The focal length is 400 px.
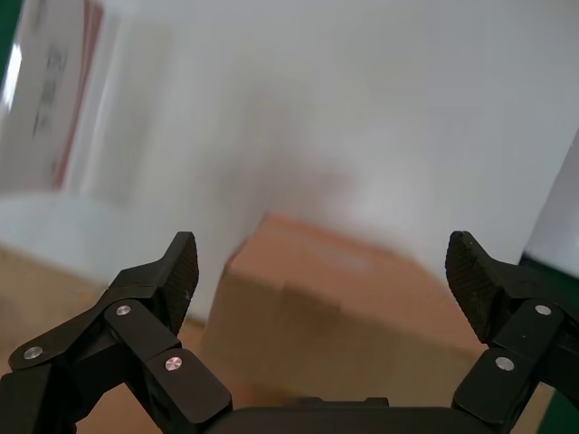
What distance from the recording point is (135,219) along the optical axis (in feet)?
1.329

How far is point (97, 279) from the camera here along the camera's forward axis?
41.3 cm

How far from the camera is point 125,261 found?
0.411 metres

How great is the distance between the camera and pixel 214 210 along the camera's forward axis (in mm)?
407

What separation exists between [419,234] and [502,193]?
10.1 cm

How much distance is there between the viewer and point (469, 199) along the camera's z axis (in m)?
0.421

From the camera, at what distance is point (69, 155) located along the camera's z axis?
394 mm

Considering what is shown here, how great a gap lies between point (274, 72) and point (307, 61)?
3.5 cm

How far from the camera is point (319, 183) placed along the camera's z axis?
410mm

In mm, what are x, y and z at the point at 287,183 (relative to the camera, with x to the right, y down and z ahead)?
(-2, -35, 408)

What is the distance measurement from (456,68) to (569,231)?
55.1 centimetres

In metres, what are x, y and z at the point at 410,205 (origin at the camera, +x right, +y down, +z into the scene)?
(0.128, -0.012, 0.418)

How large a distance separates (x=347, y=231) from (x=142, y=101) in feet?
0.803

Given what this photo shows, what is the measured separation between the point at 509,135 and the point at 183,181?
346 millimetres

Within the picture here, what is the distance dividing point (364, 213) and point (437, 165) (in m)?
0.093

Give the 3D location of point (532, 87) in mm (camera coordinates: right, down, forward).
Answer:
(256, -137, 412)

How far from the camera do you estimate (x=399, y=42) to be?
396 mm

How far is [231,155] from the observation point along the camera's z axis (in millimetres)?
400
